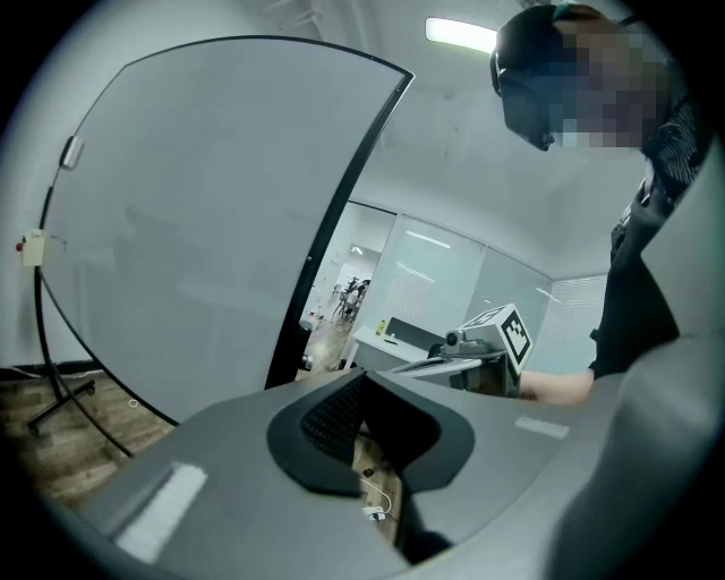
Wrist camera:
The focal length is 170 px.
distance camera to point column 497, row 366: 15.7 cm
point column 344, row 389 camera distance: 8.2 cm
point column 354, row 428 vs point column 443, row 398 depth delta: 2.0 cm
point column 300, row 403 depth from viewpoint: 6.2 cm
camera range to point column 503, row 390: 15.0 cm
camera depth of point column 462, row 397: 6.4 cm
